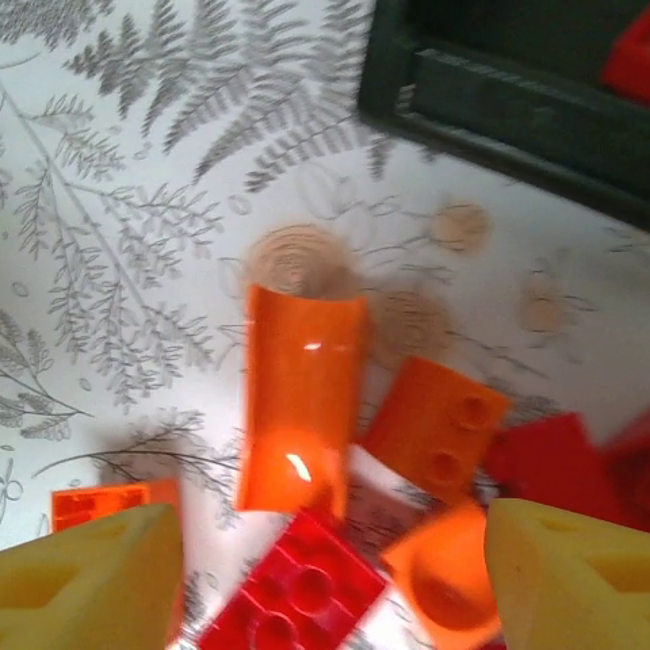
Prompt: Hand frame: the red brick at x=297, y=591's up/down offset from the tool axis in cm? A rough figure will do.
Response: 5 centimeters down

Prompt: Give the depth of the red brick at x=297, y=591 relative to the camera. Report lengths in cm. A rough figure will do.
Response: 14 centimeters

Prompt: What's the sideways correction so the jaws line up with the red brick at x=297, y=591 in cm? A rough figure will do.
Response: 1 centimeter left

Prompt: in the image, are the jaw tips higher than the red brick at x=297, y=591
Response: yes

